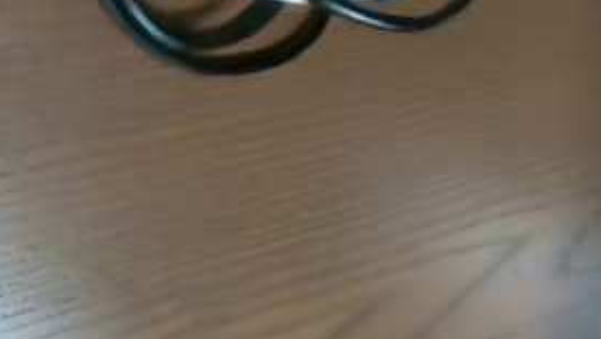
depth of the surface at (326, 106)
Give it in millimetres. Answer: about 270 millimetres
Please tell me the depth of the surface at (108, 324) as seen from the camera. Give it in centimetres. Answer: about 23.1 centimetres
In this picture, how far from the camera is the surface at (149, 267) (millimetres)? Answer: about 237 millimetres
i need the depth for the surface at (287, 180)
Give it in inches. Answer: about 10.5 inches
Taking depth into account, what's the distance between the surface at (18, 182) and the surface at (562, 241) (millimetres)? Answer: about 325 millimetres
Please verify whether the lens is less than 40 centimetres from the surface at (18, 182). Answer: yes
